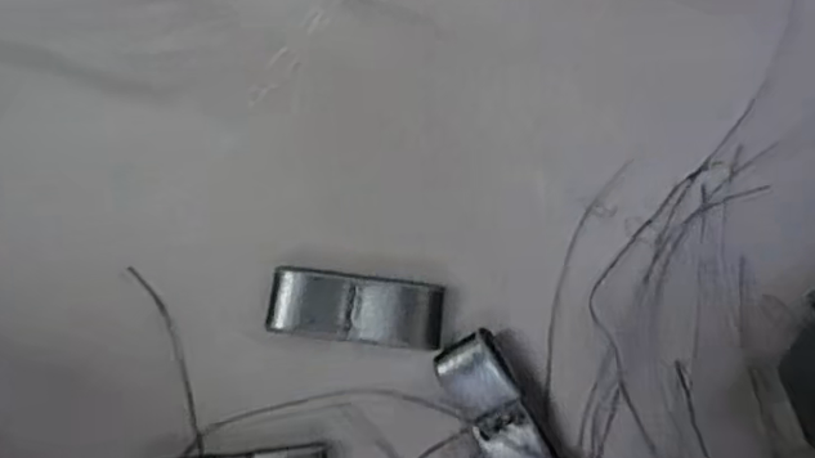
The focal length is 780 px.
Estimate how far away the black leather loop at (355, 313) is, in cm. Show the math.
Edges: (269, 297), (443, 319)
True span ≈ 2.9 cm
Span in pixels = sqrt((443 - 269)^2 + (319 - 297)^2) = 175 px
Depth = focal length * true span / span in pixels = 780 * 2.9 / 175 = 12.9 cm
